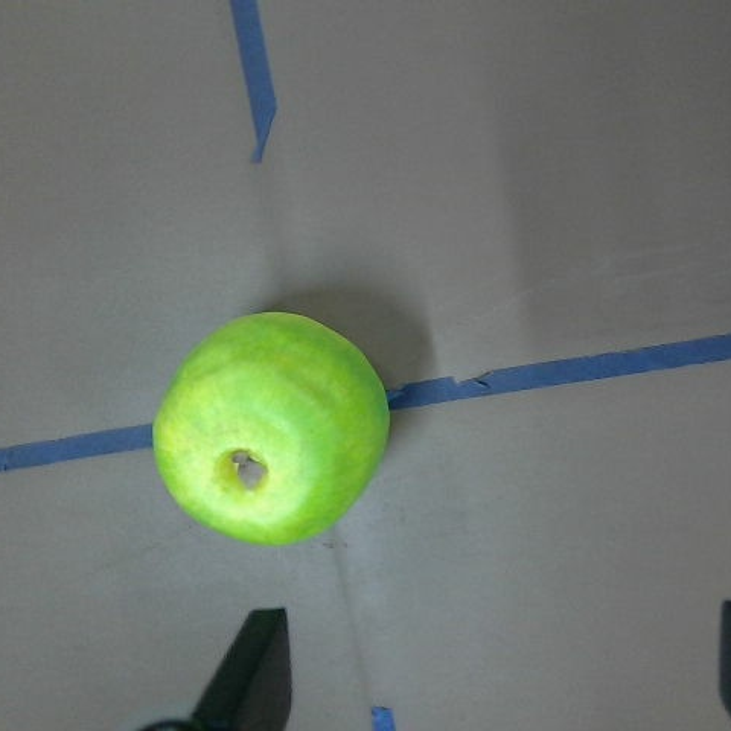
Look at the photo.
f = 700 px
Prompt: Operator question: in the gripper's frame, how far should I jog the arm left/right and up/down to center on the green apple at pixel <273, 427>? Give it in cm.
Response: 6.8 cm to the left, then 3.3 cm up

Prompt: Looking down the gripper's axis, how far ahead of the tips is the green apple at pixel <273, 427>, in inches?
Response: About 2.7 in

